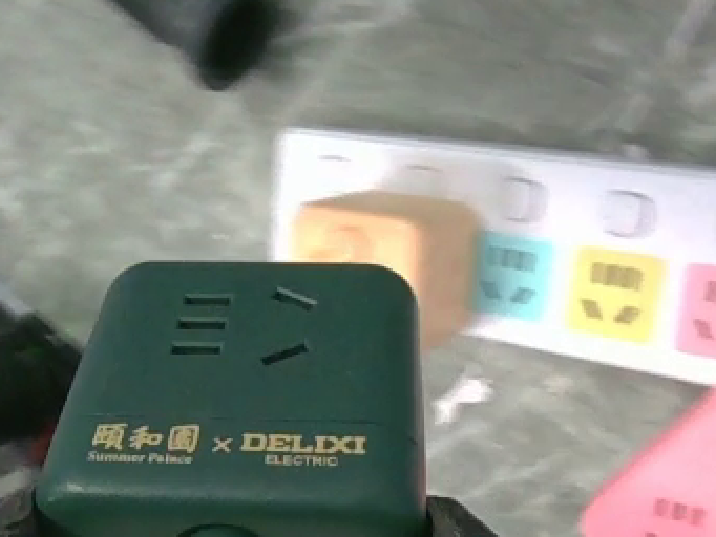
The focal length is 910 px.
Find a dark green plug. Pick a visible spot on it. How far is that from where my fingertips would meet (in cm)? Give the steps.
Where the fingertips would meet: at (247, 506), depth ~ 14.9 cm
Dark green plug: at (232, 485), depth ~ 12.5 cm
Ahead = object depth - fingertip depth = 12.5 - 14.9 = -2.4 cm
Right of the fingertips ~ -0.1 cm
Down from the fingertips ~ -0.6 cm
Straight-line distance = sqrt(ahead**2 + right**2 + down**2) = sqrt((-2.4)**2 + (-0.1)**2 + (-0.6)**2) = 2.5 cm
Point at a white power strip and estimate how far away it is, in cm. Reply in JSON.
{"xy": [654, 261], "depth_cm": 34.1}
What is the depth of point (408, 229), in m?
0.327
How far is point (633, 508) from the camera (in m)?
0.342
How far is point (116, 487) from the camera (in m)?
0.126
